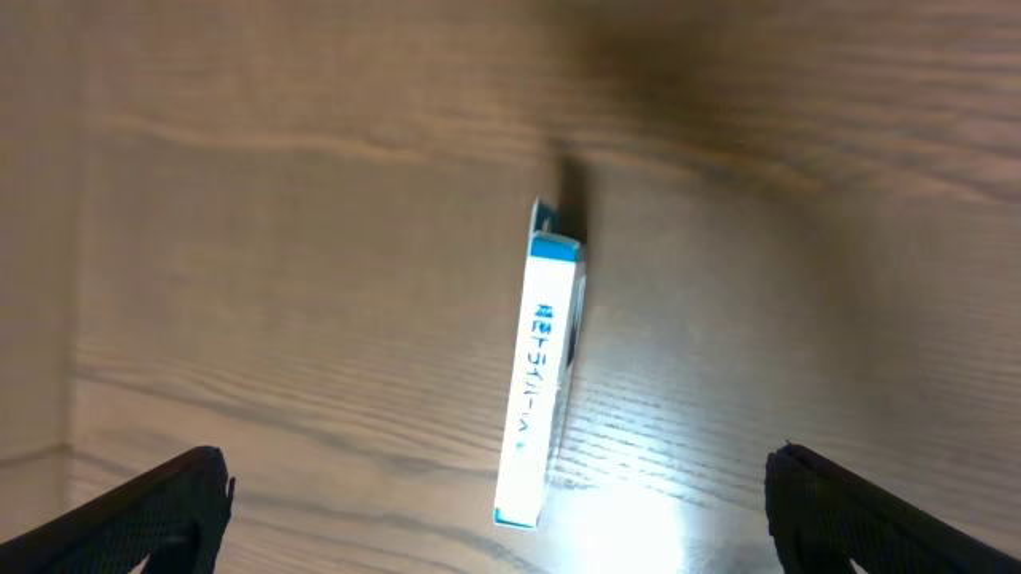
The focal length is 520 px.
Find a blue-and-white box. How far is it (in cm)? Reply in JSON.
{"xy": [554, 263], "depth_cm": 22.7}
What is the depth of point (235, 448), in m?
0.368
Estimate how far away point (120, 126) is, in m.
0.382
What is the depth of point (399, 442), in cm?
33.4
